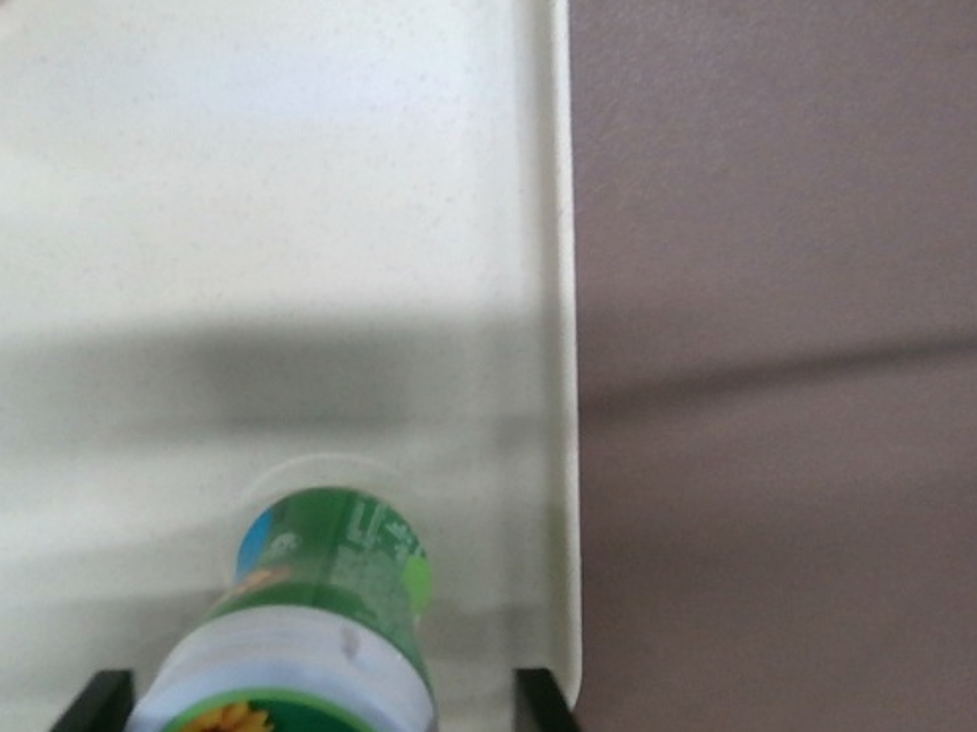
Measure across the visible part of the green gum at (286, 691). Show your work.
True size ≈ 4.8 cm
Opposite edges: (148, 691), (433, 691)
Size in the image = 433 − 148 = 285 px
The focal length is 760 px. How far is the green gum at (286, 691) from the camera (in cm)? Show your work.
Depth = focal length × true size ÷ size in the image = 760 × 4.8 ÷ 285 = 12.8 cm
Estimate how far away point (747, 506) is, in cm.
19.3
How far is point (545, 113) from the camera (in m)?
0.170
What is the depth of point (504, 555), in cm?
19.9
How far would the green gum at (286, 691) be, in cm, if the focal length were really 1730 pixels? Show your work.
Depth = focal length × true size ÷ size in the image = 1730 × 4.8 ÷ 285 = 29.1 cm
